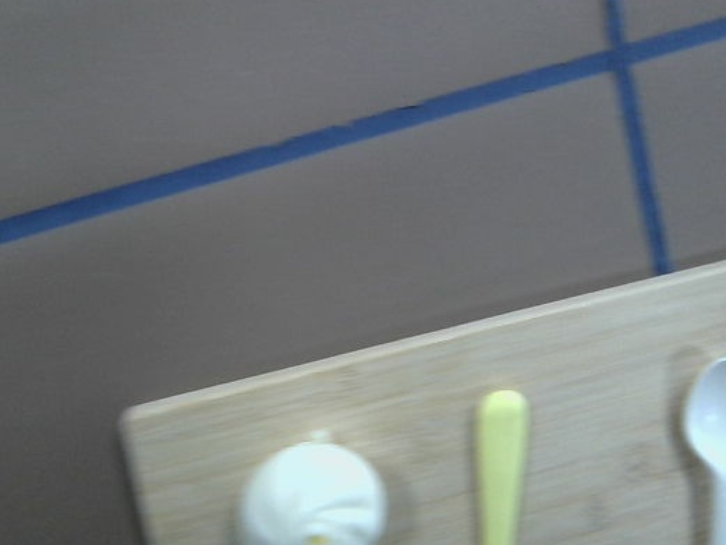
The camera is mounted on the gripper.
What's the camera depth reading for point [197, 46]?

28.3 cm.

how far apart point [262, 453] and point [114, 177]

13.7 cm.

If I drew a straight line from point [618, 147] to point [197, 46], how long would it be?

20.1 cm.

